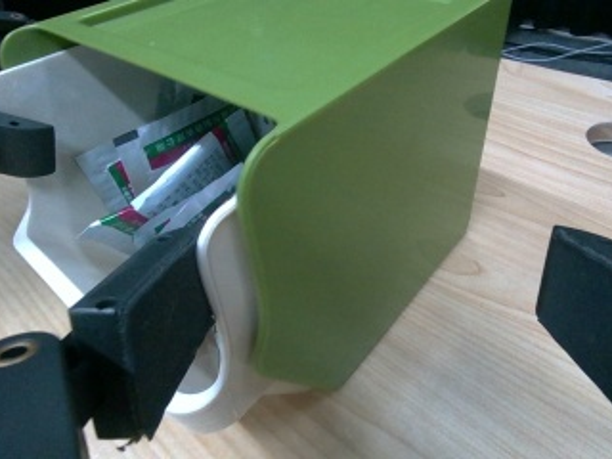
Q: What's the camera depth reading for the white handle at [224, 316]? Roughly is fine.
A: approx. 9cm
Q: Of pixel [412, 305] and pixel [299, 83], which sits deeper in the scene?
A: pixel [412, 305]
Q: whether pixel [234, 148] is farther from the viewer than pixel [611, 25]
Return a boolean.
A: false
Q: Check: pixel [544, 385] nearer than 30cm to camera? Return a boolean.
A: true
Q: What is the Euclidean distance between the white handle at [224, 316] and pixel [412, 305]? Roughly is fine.
A: approx. 13cm
